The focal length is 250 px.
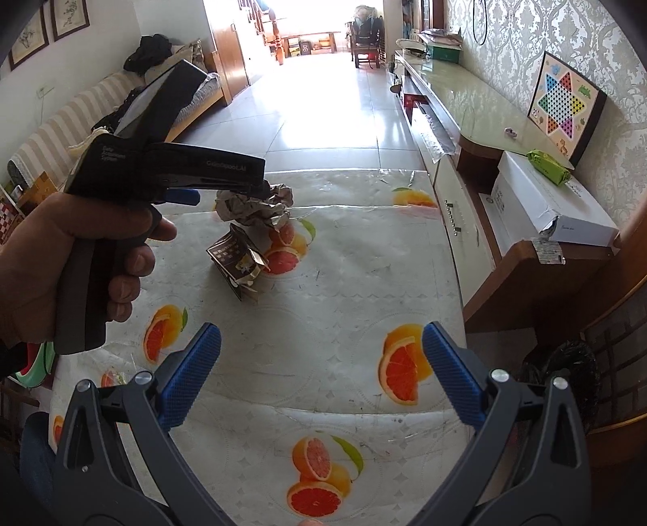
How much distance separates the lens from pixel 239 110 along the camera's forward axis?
1.79 metres

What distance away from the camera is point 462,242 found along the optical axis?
57.2 centimetres

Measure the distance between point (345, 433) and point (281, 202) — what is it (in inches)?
9.31

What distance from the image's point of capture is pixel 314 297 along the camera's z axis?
229 mm

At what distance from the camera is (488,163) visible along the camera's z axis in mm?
512

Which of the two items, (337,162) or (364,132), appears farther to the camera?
(364,132)

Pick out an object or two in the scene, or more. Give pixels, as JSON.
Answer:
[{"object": "striped sofa", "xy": [60, 121]}]

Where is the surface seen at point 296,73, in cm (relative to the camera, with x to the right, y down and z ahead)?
(-30.8, -218.4, 244.3)

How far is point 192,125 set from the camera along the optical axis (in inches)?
69.96

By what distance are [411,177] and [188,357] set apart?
12.86 inches

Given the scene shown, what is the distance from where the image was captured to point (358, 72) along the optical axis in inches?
89.05

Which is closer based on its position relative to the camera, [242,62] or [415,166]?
[415,166]

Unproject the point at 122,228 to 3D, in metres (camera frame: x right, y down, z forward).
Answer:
(-0.115, -0.015, 0.109)

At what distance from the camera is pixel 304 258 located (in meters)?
0.26

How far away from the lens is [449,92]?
0.68m

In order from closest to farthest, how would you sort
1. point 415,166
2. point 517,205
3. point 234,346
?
point 234,346 < point 517,205 < point 415,166

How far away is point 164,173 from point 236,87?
106.28 inches

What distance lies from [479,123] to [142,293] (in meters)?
0.83
